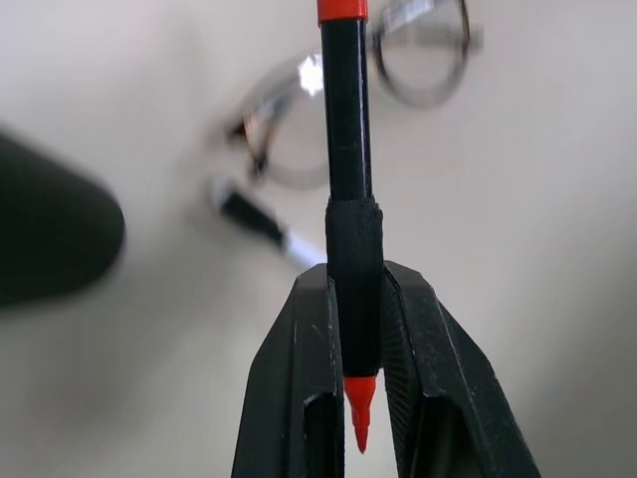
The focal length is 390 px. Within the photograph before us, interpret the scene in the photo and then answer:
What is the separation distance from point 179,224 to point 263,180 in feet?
0.136

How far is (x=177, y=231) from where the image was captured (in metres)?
0.173

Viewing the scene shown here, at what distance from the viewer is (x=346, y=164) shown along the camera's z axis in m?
0.093

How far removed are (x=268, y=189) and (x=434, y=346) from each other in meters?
0.121

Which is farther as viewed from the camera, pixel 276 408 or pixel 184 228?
pixel 184 228

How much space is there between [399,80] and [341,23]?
98 millimetres

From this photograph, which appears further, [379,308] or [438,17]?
[438,17]

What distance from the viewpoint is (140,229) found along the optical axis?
6.83 inches

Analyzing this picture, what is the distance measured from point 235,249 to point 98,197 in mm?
61

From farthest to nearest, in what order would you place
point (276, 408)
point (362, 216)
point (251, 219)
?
point (251, 219), point (362, 216), point (276, 408)

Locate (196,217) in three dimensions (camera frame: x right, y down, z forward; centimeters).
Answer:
(-5.2, -0.9, 17.3)

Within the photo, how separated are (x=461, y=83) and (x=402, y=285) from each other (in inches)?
5.24

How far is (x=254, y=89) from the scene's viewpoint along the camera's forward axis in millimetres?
175

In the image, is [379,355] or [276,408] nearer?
[276,408]

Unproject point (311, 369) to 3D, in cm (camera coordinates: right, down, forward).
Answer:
(-0.1, 2.1, 6.4)

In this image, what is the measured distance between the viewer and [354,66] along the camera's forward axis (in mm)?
89

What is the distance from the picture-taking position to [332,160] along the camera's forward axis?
0.308ft

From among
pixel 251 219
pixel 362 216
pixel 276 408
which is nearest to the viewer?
pixel 276 408

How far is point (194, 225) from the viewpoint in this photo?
17.3 centimetres

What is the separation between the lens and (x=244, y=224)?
0.547 feet

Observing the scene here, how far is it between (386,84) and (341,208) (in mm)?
108

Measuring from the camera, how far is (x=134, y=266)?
0.172 meters

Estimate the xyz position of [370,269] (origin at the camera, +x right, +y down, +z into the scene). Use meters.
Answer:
(0.013, 0.007, 0.091)
